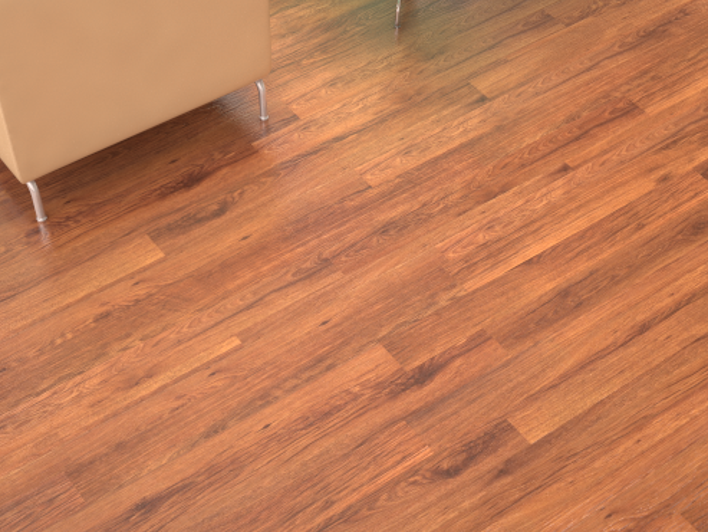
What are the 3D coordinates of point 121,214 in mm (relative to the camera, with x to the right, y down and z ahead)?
(-685, -147, 3786)

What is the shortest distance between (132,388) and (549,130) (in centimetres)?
160

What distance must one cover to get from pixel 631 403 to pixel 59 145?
1.73 m

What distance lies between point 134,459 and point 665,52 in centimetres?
233

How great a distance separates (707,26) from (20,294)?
2.50 m

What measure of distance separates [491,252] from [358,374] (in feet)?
1.97

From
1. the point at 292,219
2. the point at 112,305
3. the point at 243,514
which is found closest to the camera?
the point at 243,514

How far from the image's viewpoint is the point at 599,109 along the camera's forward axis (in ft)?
13.6

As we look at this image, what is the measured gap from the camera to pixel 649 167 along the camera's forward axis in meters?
3.96

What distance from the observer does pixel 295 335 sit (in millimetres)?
3475

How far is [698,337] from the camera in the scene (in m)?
3.49

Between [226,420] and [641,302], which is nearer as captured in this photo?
[226,420]

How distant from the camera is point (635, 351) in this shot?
3.45 metres

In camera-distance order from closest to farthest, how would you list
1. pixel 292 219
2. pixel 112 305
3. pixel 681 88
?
1. pixel 112 305
2. pixel 292 219
3. pixel 681 88

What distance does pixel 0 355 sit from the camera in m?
3.41

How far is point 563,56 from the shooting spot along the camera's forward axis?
14.2 ft

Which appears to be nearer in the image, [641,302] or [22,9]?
[22,9]

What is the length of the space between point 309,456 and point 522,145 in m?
1.35

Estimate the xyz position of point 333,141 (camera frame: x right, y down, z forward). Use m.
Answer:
(-0.06, -0.38, 4.02)

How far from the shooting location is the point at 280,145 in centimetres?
400

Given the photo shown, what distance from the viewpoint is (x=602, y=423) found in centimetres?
328

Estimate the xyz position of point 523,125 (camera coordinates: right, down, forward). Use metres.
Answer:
(0.54, -0.44, 4.09)

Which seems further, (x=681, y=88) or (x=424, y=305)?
(x=681, y=88)
